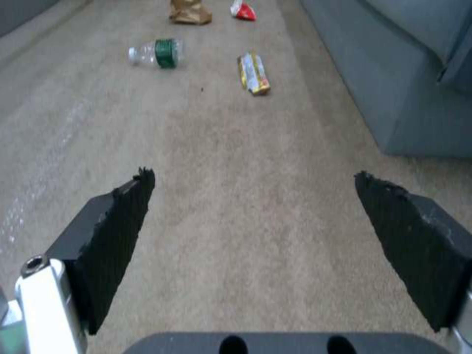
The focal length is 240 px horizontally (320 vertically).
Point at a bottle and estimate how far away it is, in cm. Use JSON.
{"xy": [156, 53], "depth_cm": 73.6}
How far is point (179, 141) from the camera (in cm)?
54.9
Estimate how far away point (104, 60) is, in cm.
80.4
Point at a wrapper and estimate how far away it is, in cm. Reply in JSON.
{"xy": [253, 74], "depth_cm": 70.4}
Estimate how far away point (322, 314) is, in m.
0.330
